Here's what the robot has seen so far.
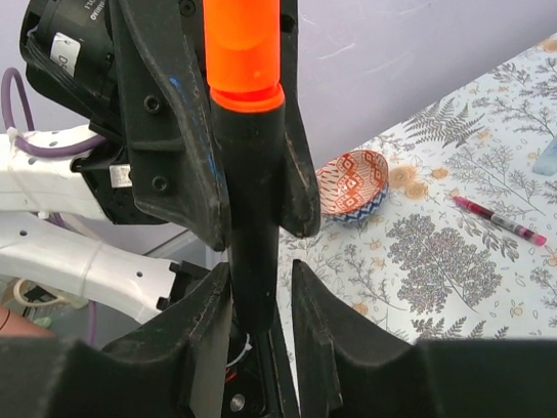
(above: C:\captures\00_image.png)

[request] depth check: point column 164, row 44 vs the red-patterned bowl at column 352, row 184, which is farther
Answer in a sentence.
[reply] Between point column 164, row 44 and the red-patterned bowl at column 352, row 184, the more distant from the lens is the red-patterned bowl at column 352, row 184.
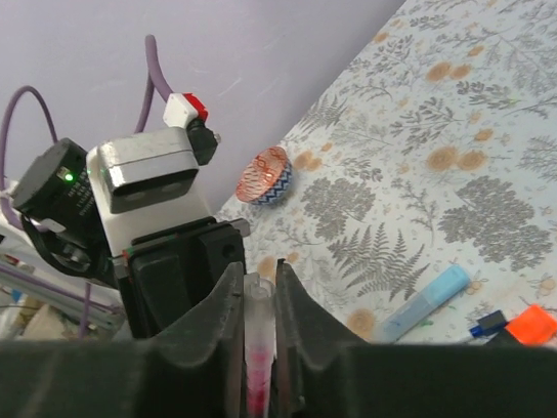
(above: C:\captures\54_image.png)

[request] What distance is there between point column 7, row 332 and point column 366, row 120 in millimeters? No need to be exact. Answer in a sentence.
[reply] The segment joining point column 7, row 332 and point column 366, row 120 has a length of 1264 mm.
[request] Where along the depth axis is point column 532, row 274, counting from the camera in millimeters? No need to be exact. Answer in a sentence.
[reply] From the lens, point column 532, row 274 is about 372 mm away.
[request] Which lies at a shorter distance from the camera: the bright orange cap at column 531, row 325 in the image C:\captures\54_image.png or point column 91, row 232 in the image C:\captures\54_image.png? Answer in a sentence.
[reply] Between point column 91, row 232 in the image C:\captures\54_image.png and the bright orange cap at column 531, row 325 in the image C:\captures\54_image.png, the nearer to the camera turns out to be point column 91, row 232 in the image C:\captures\54_image.png.
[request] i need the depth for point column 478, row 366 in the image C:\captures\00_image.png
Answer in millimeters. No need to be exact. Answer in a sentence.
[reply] The image puts point column 478, row 366 in the image C:\captures\00_image.png at a depth of 34 mm.
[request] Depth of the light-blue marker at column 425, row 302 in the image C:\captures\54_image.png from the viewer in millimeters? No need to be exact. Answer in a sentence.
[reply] The light-blue marker at column 425, row 302 in the image C:\captures\54_image.png appears at a camera distance of 408 mm.
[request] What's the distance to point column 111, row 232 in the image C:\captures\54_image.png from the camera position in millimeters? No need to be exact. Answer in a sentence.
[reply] From where the picture was taken, point column 111, row 232 in the image C:\captures\54_image.png is about 205 mm away.
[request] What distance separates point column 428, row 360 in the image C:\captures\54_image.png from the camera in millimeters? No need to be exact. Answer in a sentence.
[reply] Point column 428, row 360 in the image C:\captures\54_image.png appears at a camera distance of 34 mm.
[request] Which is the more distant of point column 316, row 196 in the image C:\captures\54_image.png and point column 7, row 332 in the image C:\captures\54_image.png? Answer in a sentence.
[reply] Seen from the camera, of point column 316, row 196 in the image C:\captures\54_image.png and point column 7, row 332 in the image C:\captures\54_image.png the further one is point column 7, row 332 in the image C:\captures\54_image.png.
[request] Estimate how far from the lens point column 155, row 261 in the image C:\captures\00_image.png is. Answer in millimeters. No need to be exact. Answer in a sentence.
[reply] Point column 155, row 261 in the image C:\captures\00_image.png lies at roughly 438 mm from the camera.
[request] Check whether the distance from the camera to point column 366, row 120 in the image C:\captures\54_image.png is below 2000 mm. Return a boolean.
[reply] true
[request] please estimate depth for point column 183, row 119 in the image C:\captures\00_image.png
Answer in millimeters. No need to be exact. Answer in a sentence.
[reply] Along the camera's viewing axis, point column 183, row 119 in the image C:\captures\00_image.png is 106 mm out.
